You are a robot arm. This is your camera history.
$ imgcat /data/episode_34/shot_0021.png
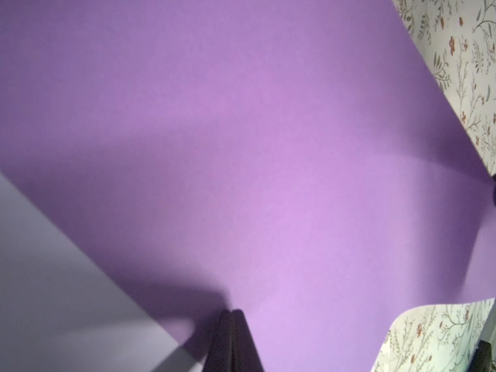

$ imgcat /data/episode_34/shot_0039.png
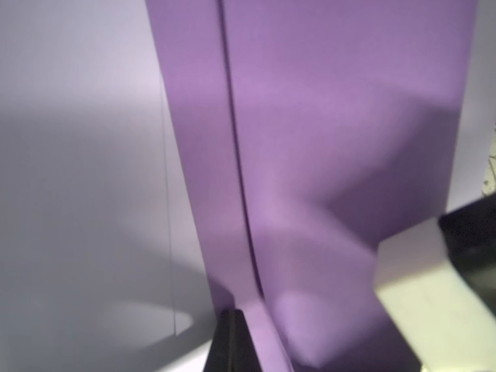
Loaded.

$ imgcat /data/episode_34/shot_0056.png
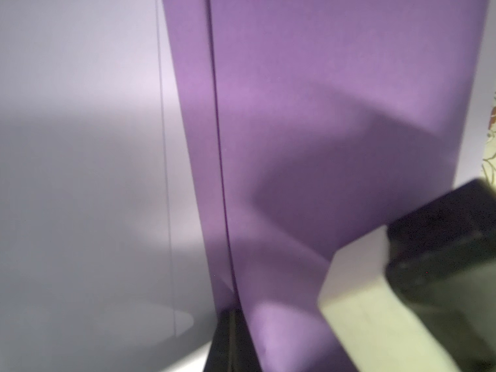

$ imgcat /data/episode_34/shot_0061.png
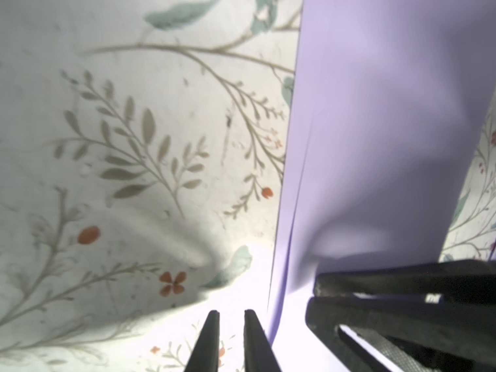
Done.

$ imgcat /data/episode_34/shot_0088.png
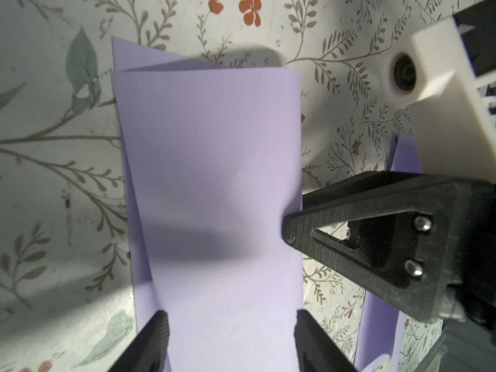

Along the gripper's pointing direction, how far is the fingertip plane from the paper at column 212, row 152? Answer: 4.5 centimeters
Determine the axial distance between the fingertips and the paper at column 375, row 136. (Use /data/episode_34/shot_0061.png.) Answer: 5.2 centimeters
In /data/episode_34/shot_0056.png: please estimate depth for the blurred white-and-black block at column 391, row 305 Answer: 5.1 centimeters
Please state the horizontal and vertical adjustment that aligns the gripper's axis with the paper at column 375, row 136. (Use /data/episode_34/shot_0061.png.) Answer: right 7.6 centimeters, up 6.2 centimeters
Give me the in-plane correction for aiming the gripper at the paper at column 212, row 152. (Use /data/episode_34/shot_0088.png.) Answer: left 0.9 centimeters, up 5.6 centimeters
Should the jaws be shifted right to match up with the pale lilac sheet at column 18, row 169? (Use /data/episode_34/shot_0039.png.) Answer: no
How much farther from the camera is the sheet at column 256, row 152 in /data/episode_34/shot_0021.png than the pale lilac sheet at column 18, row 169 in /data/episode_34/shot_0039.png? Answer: 3.2 centimeters
